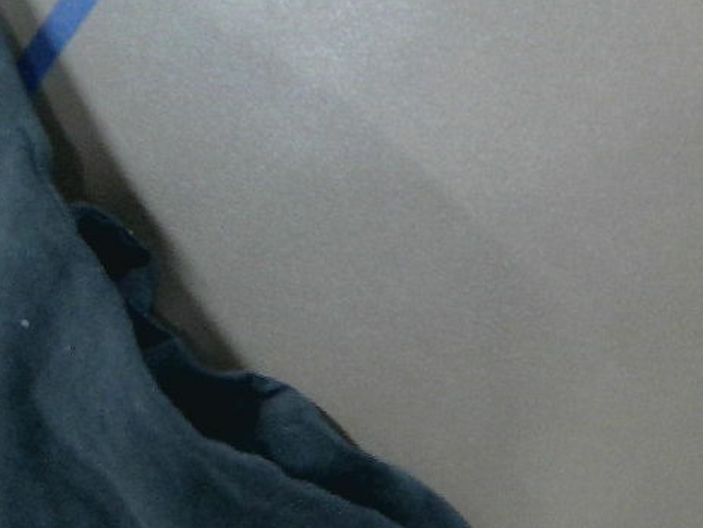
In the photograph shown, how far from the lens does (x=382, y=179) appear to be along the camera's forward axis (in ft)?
0.55

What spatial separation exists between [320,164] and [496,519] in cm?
9.4

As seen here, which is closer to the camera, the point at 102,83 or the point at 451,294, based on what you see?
the point at 451,294

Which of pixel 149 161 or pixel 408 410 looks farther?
pixel 149 161

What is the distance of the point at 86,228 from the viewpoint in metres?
0.18

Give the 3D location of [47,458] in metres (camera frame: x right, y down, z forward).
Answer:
(-0.072, 0.046, 0.162)

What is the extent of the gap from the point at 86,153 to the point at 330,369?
0.294 ft

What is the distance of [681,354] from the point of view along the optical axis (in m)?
0.15

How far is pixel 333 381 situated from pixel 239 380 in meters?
0.02

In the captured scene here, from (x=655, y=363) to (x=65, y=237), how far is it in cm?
13.5

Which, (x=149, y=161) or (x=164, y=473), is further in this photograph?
(x=149, y=161)

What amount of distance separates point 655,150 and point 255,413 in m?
0.11

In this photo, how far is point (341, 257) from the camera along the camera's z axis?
17.0cm

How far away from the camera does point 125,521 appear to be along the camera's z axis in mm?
163

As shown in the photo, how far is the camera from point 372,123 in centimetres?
16.9

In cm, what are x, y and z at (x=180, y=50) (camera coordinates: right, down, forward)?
(-4.5, -5.6, 18.4)

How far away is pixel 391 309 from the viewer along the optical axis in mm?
166

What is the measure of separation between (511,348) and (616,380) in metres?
0.02

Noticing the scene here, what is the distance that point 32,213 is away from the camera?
6.28 inches

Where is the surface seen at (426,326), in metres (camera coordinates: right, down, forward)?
(0.018, 0.015, 0.164)

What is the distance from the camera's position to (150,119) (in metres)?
0.18
